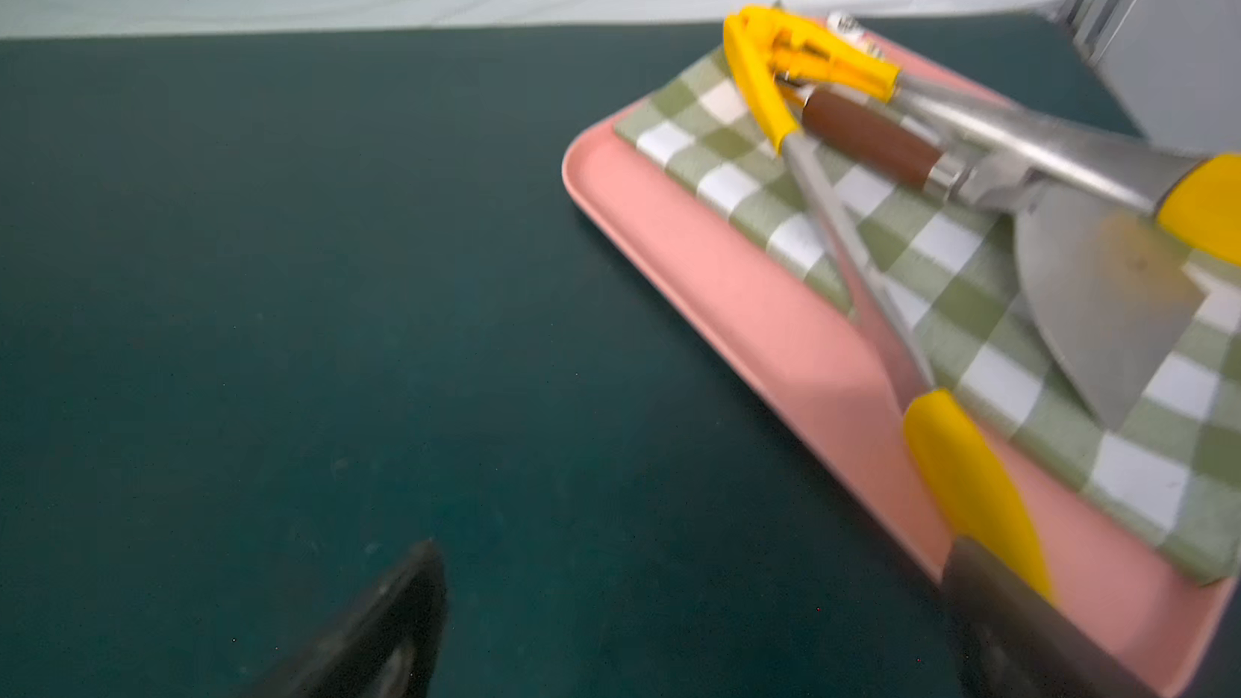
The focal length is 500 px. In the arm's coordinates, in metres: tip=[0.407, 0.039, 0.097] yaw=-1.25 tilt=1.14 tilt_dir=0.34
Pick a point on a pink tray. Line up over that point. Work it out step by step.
Pink tray: at (728, 313)
Spot straight below the gripper: (696, 633)
Error right in the image ~ 0.015 m
Error up in the image ~ 0.112 m
Image right, in the arm's axes = (cos(yaw), sin(yaw)) = (cos(-1.25), sin(-1.25)) = (0.315, -0.949)
Image up, in the arm's axes = (-sin(yaw), cos(yaw)) = (0.949, 0.315)
Move = error right * image right + error up * image up = 0.015 * (0.315, -0.949) + 0.112 * (0.949, 0.315) = (0.111, 0.021) m
New position = tip + move = (0.407, 0.039) + (0.111, 0.021) = (0.518, 0.060) m
Length of the move = sqrt(0.111**2 + 0.021**2) = 0.113 m
Lined up before the move (within 0.02 m)? 0.113 >= 0.02, so no
